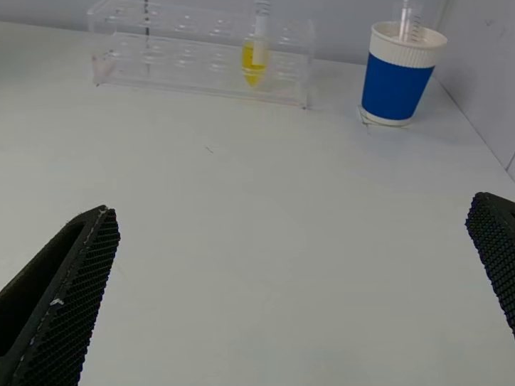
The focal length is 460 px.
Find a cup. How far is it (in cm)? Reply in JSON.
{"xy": [400, 60], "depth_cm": 45.6}
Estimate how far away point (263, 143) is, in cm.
44.4
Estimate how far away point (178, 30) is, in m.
0.646
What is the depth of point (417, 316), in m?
0.292
